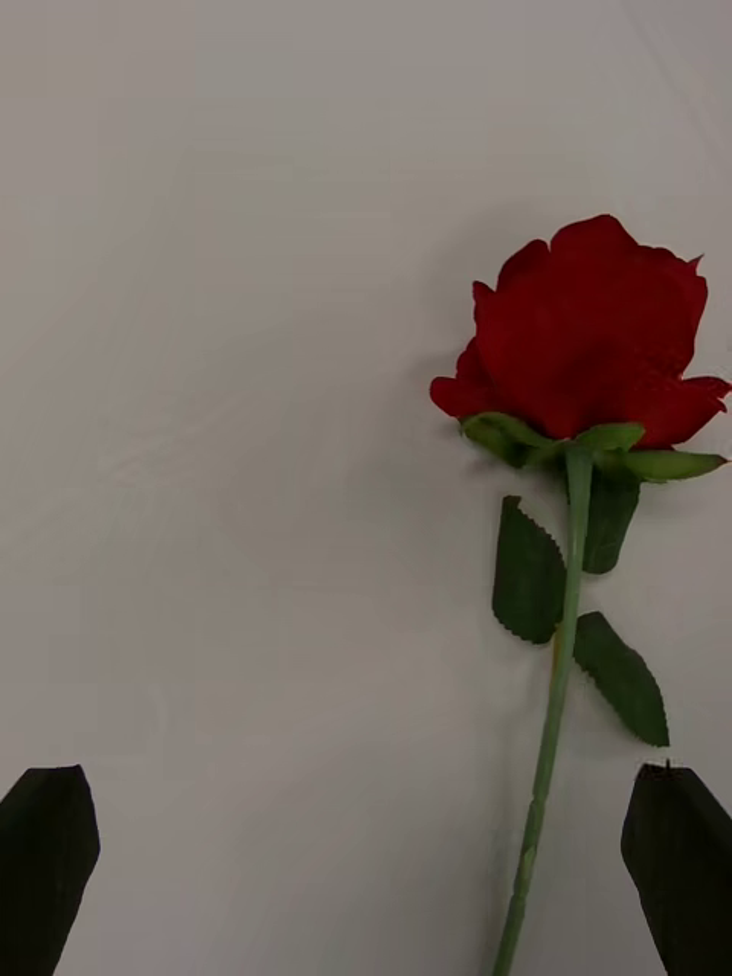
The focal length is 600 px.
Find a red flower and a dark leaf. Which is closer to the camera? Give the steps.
Red flower: at (590, 324), depth ≈ 16.9 cm
Dark leaf: at (529, 574), depth ≈ 21.4 cm
Compare the depths: 16.9 < 21.4
Closer to the camera: red flower
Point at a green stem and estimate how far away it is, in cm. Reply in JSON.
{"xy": [578, 462], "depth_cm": 19.4}
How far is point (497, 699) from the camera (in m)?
0.213
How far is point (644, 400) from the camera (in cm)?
17.0
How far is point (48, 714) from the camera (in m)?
0.193
